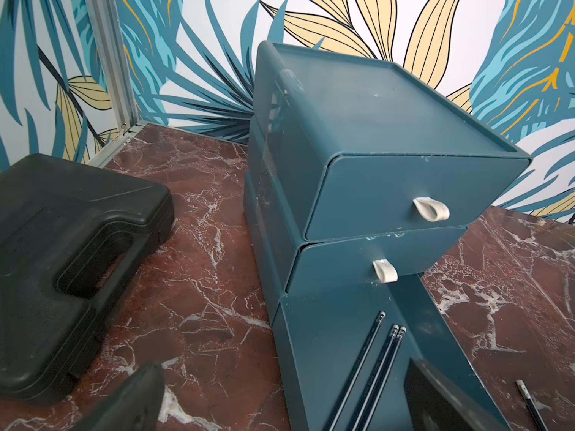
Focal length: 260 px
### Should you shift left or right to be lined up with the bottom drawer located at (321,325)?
I'd say right.

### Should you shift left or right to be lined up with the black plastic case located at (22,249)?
I'd say left.

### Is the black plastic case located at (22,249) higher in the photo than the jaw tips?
Yes.

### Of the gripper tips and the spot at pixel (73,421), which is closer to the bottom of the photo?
The spot at pixel (73,421) is nearer the bottom of the photo than the gripper tips.

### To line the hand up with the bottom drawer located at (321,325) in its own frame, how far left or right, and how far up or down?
The alignment correction needed for the bottom drawer located at (321,325) in the gripper's frame is 4.6 centimeters right and 15.5 centimeters down.

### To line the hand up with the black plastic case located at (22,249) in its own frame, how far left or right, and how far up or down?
It's 24.8 centimeters left and 3.9 centimeters down in the gripper's frame.

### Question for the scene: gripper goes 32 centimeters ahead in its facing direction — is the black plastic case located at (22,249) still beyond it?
No.

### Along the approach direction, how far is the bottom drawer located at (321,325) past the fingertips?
About 16.7 centimeters, forward only.

